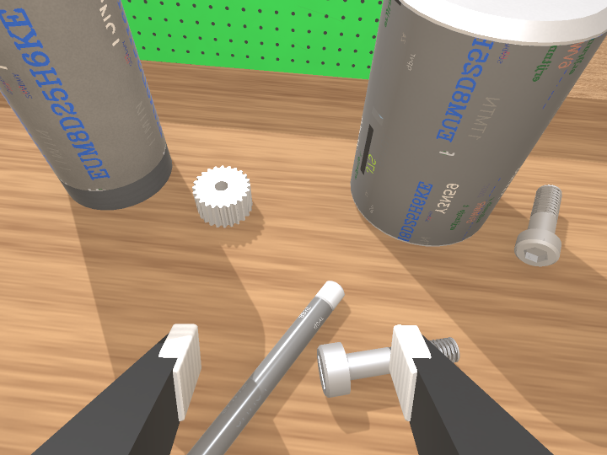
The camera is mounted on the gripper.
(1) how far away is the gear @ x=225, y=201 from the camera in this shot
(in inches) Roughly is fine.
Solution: 7
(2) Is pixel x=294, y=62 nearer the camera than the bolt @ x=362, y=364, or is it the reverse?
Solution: bolt @ x=362, y=364
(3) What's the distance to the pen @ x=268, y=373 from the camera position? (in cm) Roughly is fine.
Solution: 15
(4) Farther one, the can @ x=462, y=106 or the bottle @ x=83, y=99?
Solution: bottle
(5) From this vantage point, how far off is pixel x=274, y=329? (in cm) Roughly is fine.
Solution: 17
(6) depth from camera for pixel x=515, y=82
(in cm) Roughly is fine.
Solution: 12
